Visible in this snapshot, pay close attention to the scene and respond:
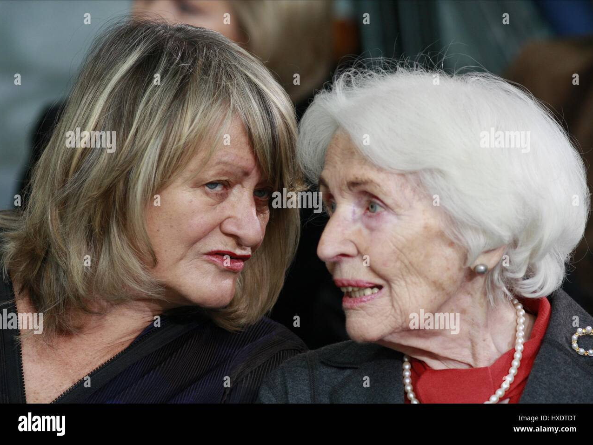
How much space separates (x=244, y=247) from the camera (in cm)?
232

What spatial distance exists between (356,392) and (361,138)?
0.73 meters

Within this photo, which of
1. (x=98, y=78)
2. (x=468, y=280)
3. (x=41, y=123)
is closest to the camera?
(x=468, y=280)

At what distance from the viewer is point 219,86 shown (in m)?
2.23

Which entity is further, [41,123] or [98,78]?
[41,123]

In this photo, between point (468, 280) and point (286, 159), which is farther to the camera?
point (286, 159)

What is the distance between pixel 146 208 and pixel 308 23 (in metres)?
1.31

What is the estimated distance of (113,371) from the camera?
2.22m

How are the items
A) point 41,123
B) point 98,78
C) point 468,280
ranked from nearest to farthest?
point 468,280
point 98,78
point 41,123

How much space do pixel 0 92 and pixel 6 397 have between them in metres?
1.63

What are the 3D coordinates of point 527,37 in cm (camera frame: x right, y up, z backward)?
(97, 78, -306)

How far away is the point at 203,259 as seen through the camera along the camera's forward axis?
2.26m

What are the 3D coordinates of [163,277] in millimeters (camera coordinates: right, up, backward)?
(-413, -170, -2268)

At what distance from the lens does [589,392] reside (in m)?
1.89

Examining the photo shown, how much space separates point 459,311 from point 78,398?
114 centimetres

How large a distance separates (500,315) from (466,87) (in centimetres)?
65

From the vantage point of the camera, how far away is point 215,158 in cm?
220

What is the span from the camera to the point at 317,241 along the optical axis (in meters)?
3.04

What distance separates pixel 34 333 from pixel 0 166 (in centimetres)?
124

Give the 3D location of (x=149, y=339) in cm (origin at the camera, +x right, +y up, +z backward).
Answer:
(-47, -37, -232)

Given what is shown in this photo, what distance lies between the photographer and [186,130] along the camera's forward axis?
2162mm

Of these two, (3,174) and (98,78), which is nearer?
(98,78)

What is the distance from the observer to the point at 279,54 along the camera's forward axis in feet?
10.1
